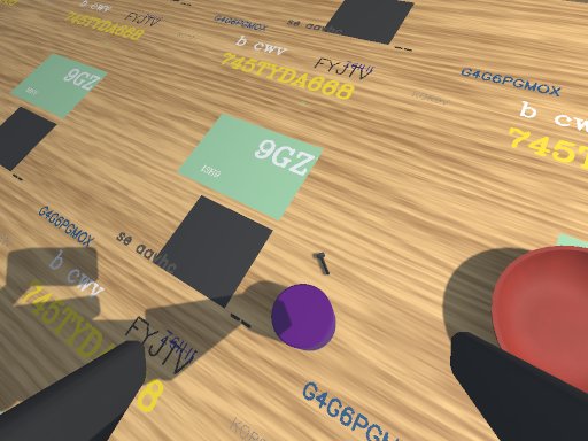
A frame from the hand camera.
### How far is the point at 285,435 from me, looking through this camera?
216 millimeters

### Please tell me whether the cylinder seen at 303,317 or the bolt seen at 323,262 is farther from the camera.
the bolt

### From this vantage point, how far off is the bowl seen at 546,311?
217 millimeters

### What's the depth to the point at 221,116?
359 millimeters

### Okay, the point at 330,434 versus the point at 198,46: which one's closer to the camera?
the point at 330,434

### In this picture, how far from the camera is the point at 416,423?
206 millimeters

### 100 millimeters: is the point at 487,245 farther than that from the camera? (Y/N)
Y

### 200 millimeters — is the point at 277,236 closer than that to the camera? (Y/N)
N

